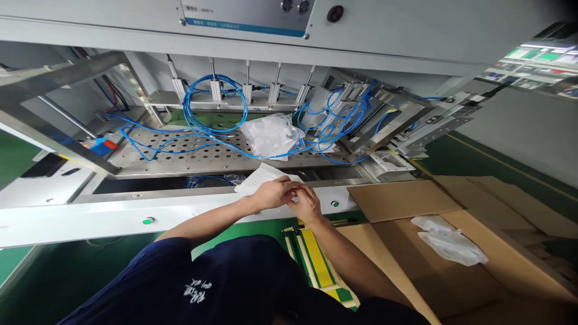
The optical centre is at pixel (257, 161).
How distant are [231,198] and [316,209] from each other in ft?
0.901

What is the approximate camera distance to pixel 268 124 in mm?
699

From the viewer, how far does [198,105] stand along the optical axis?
3.344 feet

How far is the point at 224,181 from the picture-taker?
0.950 m

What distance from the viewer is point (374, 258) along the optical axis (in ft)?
1.579

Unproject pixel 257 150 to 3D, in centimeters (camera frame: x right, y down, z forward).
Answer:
(0.2, -6.8, 64.8)

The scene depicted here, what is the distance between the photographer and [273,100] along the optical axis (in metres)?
0.726

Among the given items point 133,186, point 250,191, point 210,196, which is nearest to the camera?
point 250,191

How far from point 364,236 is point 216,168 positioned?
2.152 feet

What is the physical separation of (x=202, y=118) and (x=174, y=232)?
76.2 centimetres

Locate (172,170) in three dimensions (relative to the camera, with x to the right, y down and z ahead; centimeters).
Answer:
(-34.2, 4.8, 57.6)

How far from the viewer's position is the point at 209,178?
0.952 meters

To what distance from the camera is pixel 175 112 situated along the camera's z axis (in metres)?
0.808

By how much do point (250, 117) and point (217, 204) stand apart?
0.832 meters

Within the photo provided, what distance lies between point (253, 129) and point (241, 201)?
497 millimetres

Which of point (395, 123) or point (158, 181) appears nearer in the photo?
point (395, 123)

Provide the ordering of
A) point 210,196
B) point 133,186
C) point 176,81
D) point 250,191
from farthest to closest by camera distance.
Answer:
point 133,186, point 176,81, point 210,196, point 250,191

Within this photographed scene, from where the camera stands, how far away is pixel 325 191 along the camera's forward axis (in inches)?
24.30

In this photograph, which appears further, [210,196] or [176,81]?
[176,81]

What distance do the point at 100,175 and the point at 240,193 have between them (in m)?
0.571

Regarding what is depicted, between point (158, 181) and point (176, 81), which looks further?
point (158, 181)

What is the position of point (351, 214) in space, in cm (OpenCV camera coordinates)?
(86.3, 63.1, 128.2)

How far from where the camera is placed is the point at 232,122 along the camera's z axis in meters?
0.846
